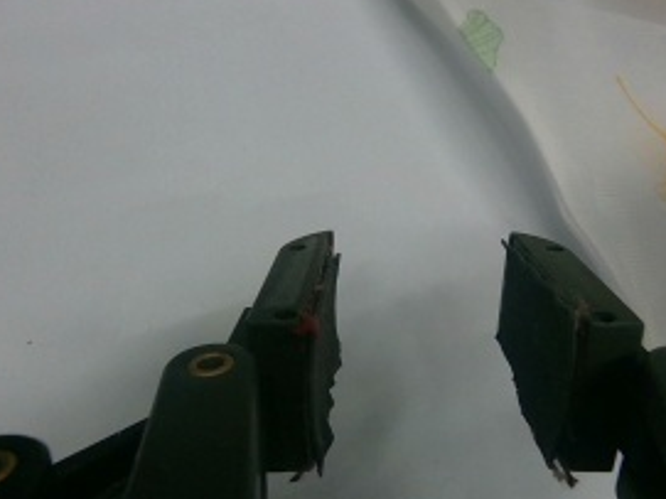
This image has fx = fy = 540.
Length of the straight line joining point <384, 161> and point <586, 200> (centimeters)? 7.0
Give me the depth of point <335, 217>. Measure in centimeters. 16.7
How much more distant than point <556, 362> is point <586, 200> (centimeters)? 10.1
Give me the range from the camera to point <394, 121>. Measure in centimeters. 19.0
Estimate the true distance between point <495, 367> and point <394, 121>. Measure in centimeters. 9.4
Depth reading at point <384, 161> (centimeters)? 18.0
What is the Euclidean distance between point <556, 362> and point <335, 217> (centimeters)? 10.0
